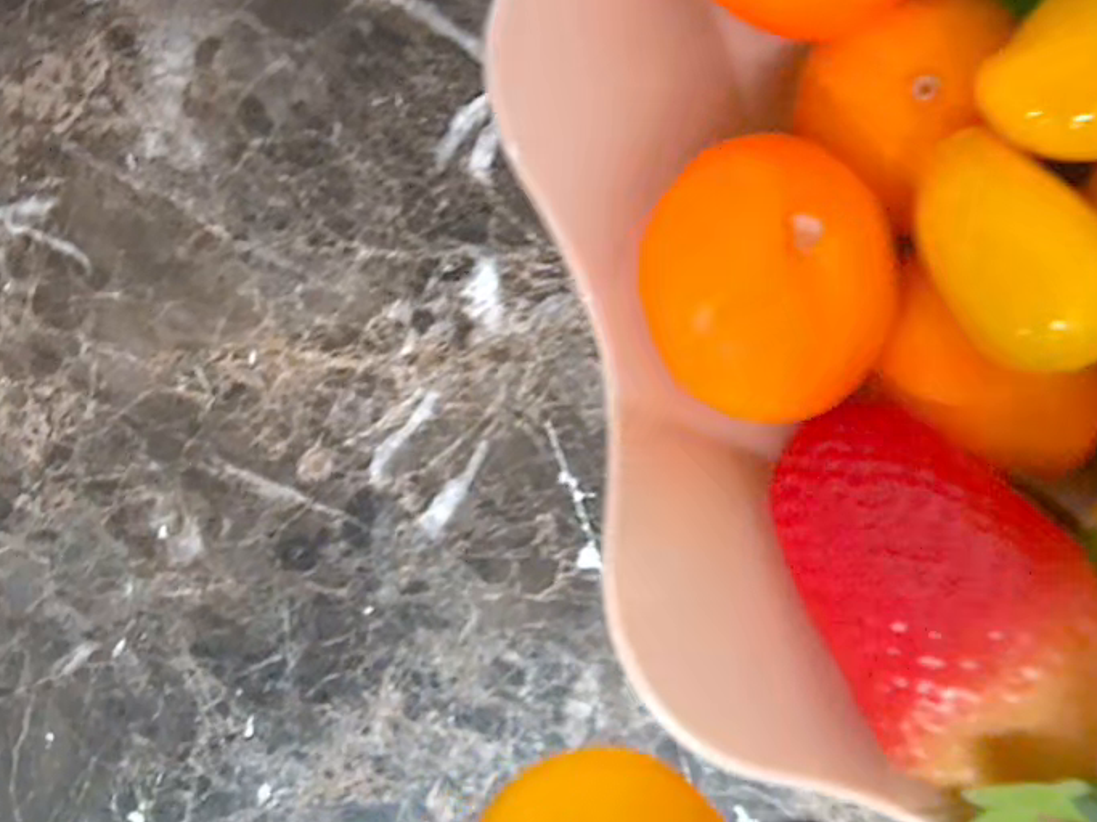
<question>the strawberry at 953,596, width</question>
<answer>0.039 m</answer>
